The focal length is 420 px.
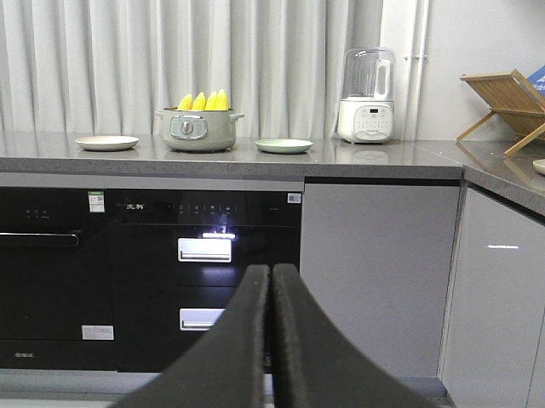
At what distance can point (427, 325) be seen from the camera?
4.525ft

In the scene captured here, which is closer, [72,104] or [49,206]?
[49,206]

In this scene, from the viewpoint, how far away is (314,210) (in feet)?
4.198

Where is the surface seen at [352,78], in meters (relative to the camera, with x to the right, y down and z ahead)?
(0.328, -0.469, 1.763)

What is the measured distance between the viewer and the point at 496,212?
42.36 inches

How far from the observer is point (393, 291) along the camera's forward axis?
1348 millimetres

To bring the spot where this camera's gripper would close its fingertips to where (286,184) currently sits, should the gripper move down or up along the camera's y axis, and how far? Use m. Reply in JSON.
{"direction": "up", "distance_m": 0.048}

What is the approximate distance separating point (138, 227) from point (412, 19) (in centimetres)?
134.6

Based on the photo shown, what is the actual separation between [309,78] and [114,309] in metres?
1.170

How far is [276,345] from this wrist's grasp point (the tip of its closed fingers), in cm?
2.6

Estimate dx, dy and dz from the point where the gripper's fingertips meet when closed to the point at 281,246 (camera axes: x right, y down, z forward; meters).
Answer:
(0.023, 0.142, 1.191)

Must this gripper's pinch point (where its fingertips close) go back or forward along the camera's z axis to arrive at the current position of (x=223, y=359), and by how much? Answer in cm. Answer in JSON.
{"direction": "back", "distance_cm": 4.9}

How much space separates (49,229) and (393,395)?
1420 millimetres

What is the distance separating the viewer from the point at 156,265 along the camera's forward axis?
1325 mm

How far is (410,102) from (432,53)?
21.2 cm

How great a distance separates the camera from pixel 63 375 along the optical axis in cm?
142.5

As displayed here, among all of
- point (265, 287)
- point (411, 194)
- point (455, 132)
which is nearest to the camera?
point (265, 287)

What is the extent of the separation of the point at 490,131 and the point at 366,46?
653 millimetres

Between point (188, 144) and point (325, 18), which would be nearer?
point (188, 144)

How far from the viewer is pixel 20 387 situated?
1.438m

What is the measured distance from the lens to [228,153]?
4.576 ft

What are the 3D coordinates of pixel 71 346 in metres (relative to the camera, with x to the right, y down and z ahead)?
(-0.664, 0.510, 1.392)

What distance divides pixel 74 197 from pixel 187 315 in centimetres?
50.9

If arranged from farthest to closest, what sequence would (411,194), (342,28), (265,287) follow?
(342,28)
(411,194)
(265,287)

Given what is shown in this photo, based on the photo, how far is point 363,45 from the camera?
1788 millimetres

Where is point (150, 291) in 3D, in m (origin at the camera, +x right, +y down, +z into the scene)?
(-0.393, 0.319, 1.347)

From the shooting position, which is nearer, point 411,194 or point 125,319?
point 411,194
